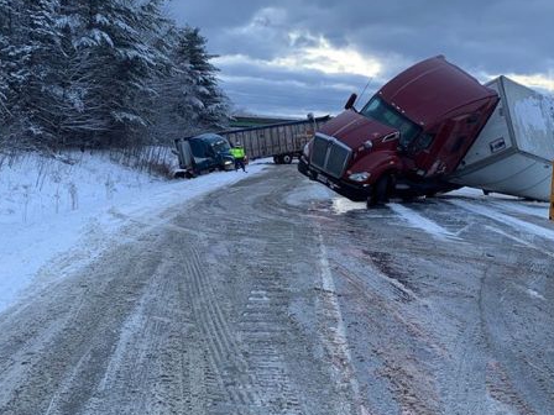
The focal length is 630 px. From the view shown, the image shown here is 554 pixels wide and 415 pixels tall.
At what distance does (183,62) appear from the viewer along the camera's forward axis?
49.6 m

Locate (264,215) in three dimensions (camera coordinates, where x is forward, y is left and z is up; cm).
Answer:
(1479, 30, -19)

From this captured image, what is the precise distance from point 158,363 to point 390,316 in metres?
2.47

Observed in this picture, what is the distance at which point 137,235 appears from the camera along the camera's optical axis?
11.5 m

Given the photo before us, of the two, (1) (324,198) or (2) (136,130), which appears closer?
(1) (324,198)

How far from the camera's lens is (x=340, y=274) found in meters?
8.22

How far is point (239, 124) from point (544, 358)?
74969 mm

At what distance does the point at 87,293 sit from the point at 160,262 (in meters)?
1.95

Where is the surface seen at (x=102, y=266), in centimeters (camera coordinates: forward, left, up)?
(865, 237, -80)

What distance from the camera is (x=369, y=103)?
738 inches

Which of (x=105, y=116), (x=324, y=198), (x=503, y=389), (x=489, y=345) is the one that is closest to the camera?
(x=503, y=389)

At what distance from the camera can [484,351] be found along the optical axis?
526 cm

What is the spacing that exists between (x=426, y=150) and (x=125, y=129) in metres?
18.7

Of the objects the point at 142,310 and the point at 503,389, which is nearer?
the point at 503,389

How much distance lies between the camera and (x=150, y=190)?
23.5 m

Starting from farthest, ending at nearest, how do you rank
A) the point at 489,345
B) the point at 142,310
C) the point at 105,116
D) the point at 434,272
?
the point at 105,116 → the point at 434,272 → the point at 142,310 → the point at 489,345

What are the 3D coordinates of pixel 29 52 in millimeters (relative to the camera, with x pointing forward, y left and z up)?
(26879, 10491, 6582)

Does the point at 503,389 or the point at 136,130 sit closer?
the point at 503,389

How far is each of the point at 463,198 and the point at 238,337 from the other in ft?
57.3

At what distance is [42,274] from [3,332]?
7.76 ft

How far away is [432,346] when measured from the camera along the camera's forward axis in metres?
5.38

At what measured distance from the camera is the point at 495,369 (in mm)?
4830

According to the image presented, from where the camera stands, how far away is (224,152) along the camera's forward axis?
3571 centimetres
